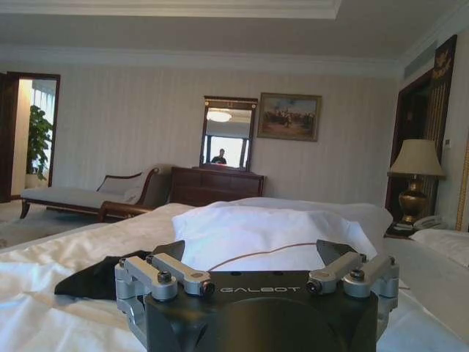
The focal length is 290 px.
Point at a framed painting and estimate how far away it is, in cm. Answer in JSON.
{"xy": [289, 116], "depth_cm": 379.7}
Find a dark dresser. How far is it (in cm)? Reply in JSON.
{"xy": [198, 187], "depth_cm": 354.6}
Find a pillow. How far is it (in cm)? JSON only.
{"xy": [450, 243], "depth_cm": 151.8}
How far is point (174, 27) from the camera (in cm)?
328.4
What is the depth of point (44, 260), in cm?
77.4
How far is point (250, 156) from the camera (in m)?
3.876
